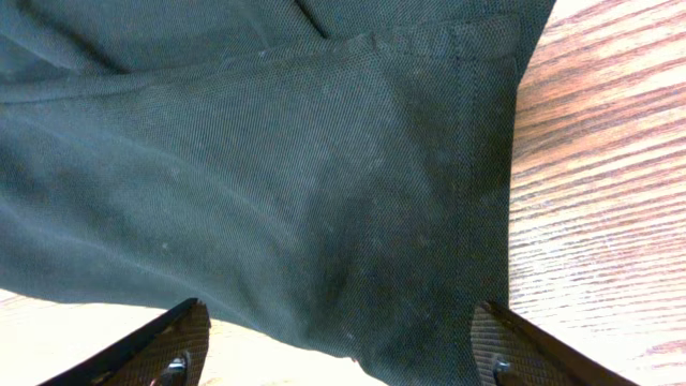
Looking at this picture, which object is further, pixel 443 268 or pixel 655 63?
pixel 443 268

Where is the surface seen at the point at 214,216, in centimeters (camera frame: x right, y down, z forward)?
(-6.0, 1.2, 16.6)

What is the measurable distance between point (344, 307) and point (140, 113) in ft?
0.410

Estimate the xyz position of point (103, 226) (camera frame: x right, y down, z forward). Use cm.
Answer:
(-12.6, 1.9, 18.4)

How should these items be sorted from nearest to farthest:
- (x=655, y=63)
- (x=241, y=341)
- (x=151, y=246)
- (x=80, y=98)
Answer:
(x=655, y=63) < (x=80, y=98) < (x=151, y=246) < (x=241, y=341)

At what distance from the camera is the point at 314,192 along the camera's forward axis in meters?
0.146

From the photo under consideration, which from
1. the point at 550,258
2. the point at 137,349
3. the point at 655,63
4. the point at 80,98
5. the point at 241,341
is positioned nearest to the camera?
the point at 137,349

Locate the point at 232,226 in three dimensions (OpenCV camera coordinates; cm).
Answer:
(-5.1, 1.7, 16.5)

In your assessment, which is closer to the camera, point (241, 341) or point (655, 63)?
point (655, 63)

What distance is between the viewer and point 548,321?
0.143m

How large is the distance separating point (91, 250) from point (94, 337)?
93mm

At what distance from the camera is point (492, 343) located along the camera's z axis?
0.083 metres

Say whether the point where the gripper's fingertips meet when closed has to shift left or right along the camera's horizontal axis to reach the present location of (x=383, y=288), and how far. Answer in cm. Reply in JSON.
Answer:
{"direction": "right", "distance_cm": 1.9}

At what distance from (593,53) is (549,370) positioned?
0.099 meters

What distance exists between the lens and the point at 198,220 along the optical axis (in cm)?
16.9

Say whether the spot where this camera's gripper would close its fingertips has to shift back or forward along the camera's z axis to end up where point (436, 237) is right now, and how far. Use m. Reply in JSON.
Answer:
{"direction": "forward", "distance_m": 0.043}

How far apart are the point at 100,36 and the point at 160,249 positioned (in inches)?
4.05

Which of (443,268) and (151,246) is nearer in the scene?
(443,268)

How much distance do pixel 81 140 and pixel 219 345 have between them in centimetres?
13.5

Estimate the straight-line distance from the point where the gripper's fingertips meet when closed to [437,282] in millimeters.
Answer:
63

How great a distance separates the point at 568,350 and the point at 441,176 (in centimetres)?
7.3

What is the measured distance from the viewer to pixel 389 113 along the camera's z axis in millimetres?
125

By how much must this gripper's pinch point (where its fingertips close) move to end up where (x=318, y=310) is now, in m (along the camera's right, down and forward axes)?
(-0.010, 0.021, 0.069)

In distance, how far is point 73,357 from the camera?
26.3 cm

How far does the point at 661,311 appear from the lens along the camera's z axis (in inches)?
5.07

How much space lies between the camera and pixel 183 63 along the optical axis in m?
0.147

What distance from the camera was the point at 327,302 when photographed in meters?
0.162
